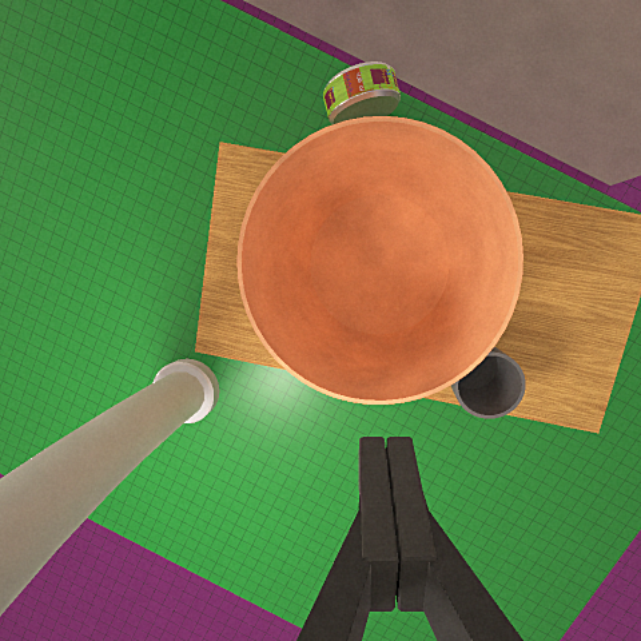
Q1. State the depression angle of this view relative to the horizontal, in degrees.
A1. 77 degrees

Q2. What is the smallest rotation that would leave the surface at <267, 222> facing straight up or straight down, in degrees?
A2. 87 degrees

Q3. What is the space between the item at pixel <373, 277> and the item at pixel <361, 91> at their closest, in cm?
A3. 5.8 cm

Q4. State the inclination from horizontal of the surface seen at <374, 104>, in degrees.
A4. 90 degrees

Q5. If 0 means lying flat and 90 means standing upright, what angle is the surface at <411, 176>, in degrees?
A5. 77 degrees

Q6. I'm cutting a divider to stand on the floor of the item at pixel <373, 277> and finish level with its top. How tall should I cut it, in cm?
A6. 17.6 cm

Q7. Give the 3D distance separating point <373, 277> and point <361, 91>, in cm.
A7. 20.9 cm

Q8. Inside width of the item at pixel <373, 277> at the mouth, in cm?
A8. 23.4 cm

